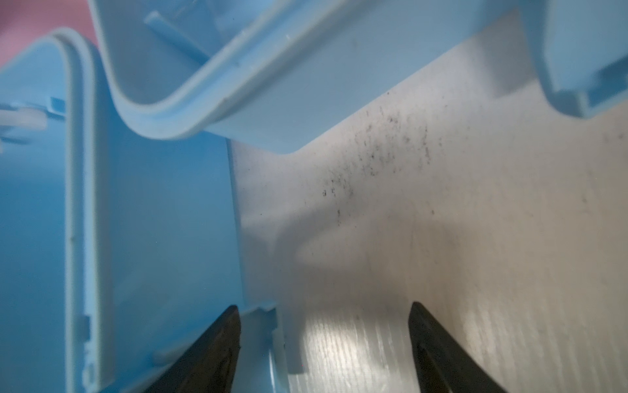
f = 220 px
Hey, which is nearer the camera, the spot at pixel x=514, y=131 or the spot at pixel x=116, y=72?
It's the spot at pixel x=116, y=72.
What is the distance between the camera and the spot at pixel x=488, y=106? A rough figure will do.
I'd estimate 10cm.
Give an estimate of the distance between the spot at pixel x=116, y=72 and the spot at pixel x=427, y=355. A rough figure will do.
Estimated: 13cm.
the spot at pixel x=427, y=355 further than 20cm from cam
no
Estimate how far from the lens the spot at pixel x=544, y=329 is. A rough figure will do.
That's 9cm.
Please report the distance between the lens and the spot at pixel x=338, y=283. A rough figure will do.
Depth: 11cm.
